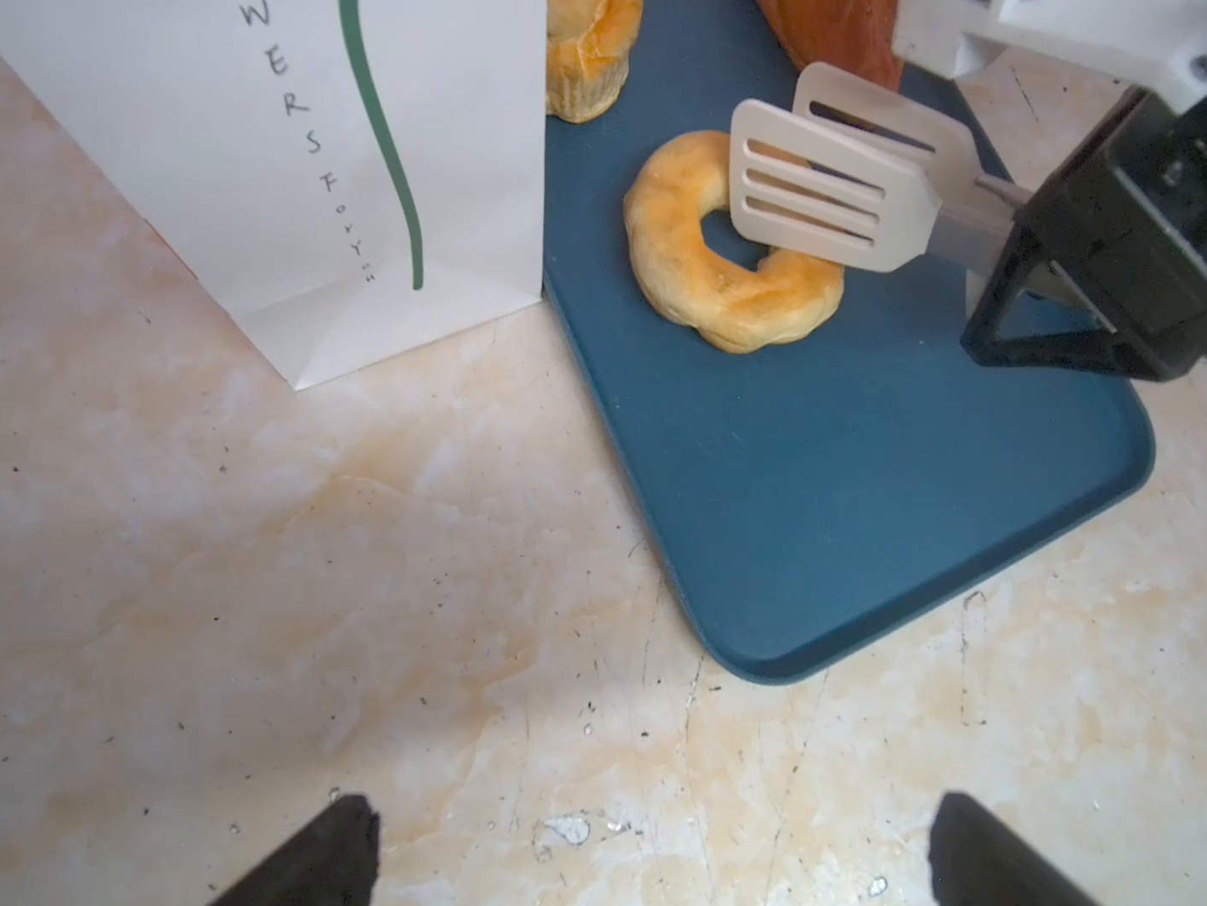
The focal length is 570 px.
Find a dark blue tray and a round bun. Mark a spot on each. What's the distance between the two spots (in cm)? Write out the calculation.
Dark blue tray: at (847, 472), depth ≈ 26.8 cm
Round bun: at (745, 309), depth ≈ 24.6 cm
Difference across the image ≈ 8.2 cm
Depth difference = 26.8 - 24.6 = 2.2 cm
Straight-line distance = √(difference across the image² + depth difference²) = √(8.2² + 2.2²) = 8.5 cm
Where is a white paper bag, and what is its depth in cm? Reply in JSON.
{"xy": [337, 178], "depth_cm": 15.9}
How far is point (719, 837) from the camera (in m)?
0.223
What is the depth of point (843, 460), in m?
0.269
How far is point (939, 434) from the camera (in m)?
0.282
